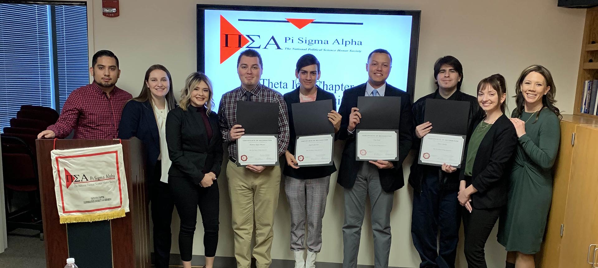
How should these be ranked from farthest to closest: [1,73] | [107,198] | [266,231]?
[1,73], [266,231], [107,198]

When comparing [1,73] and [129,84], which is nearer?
[129,84]

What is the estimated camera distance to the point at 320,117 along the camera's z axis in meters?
2.63

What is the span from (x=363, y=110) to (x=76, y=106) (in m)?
1.92

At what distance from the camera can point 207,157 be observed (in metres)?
2.57

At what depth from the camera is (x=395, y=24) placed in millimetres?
2867

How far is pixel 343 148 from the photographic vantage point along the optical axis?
3051 millimetres

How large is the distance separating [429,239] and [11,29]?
17.4ft

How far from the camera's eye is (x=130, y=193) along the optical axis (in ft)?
7.79

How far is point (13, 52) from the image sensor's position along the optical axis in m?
4.82

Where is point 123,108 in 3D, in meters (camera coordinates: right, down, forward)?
(-1.18, -0.17, 2.61)

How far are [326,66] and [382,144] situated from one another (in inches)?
29.8

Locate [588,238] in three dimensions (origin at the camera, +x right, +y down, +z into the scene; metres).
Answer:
(1.59, 0.57, 2.12)

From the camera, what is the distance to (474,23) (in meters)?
2.91

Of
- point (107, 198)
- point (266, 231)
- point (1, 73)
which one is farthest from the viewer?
point (1, 73)

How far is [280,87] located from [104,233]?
155cm

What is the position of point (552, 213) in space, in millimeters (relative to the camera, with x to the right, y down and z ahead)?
(1587, 499, 2428)

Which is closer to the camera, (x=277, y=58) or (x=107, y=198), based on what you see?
(x=107, y=198)

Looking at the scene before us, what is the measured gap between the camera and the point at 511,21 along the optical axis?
2889 millimetres

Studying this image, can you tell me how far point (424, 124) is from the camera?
2.64 metres

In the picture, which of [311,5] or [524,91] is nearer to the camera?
[524,91]

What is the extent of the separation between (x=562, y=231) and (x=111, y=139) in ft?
9.03

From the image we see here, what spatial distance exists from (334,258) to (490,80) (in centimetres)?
184
